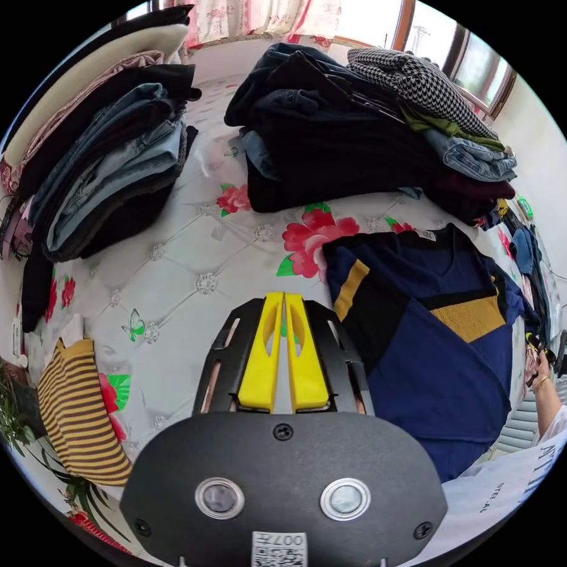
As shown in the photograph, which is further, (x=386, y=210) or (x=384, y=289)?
(x=386, y=210)

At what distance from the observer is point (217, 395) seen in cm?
5.9

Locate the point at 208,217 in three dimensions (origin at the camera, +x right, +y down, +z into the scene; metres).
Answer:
(-0.123, -0.109, 0.267)

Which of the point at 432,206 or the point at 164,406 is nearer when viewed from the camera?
the point at 164,406

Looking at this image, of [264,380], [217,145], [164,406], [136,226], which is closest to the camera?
[264,380]

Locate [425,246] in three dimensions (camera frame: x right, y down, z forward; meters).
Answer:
(0.247, -0.069, 0.249)

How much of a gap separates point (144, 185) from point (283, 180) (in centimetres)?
20.7

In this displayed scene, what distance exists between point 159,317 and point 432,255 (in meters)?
0.449

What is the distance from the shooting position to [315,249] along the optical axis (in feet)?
0.809

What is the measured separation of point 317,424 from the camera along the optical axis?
0.045 m

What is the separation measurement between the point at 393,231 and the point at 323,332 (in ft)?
0.875

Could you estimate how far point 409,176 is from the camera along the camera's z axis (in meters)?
0.225

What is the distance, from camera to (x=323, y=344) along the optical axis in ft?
0.269

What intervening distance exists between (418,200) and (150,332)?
1.798 ft

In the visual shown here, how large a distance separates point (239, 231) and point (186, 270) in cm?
9.7

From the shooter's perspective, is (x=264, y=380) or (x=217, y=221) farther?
(x=217, y=221)

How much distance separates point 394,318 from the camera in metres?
0.207

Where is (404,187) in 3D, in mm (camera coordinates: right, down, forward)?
(222, -181, 257)

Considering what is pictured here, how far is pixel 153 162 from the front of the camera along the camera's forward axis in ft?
0.550

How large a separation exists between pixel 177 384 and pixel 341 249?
0.921ft

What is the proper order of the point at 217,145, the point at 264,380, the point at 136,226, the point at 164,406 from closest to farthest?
the point at 264,380 < the point at 164,406 < the point at 136,226 < the point at 217,145

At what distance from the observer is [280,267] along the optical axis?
9.35 inches

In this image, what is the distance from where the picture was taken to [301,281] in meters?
0.231
